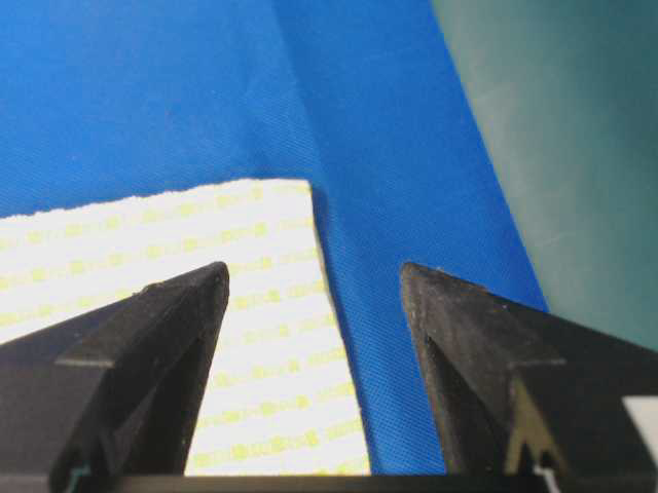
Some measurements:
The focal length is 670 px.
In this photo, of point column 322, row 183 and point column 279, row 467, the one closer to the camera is point column 279, row 467.
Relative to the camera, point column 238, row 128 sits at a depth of 28.8 centimetres.
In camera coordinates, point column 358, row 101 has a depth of 30.1 centimetres.
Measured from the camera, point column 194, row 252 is 26.5 centimetres away.
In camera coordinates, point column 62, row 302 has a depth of 25.2 centimetres.
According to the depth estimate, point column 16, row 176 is 26.7 centimetres from the camera.
